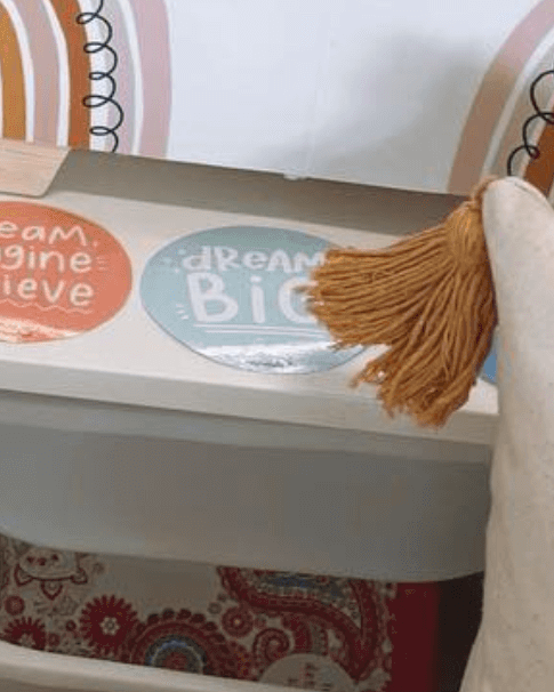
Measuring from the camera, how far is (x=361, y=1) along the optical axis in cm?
95

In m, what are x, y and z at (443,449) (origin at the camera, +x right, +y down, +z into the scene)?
(0.10, 0.06, 1.00)

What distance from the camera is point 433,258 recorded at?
2.66ft

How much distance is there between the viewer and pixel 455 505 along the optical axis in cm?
112

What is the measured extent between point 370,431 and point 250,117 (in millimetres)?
200

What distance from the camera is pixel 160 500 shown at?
1.12m

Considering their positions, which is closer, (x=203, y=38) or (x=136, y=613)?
(x=203, y=38)

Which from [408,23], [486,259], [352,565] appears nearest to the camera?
[486,259]

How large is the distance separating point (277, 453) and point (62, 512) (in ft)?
0.48

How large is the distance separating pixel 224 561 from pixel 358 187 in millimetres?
261

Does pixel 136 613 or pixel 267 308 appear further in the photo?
pixel 136 613

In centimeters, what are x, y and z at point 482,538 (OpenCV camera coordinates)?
(14, 13, 113)

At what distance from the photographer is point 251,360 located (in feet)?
3.11

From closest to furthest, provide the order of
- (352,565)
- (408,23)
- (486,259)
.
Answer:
(486,259), (408,23), (352,565)

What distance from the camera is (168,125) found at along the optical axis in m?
1.00

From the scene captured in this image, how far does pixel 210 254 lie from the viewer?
1017mm

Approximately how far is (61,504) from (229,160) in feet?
0.86

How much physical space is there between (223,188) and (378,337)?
27 cm

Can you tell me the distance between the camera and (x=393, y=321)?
0.83 metres

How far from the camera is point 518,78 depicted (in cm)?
97

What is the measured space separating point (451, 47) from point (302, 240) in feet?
0.51

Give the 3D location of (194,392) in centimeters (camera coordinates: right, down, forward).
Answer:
(-5, 3, 94)
